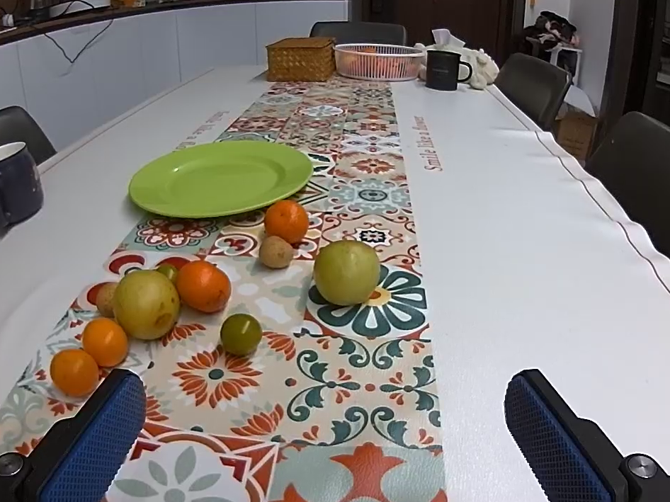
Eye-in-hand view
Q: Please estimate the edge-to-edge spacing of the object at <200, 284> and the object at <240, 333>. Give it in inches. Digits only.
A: 1
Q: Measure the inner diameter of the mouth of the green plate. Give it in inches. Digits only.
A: 7
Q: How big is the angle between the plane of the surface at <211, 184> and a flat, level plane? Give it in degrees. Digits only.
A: 2
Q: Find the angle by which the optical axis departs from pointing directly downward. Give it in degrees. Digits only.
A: 57
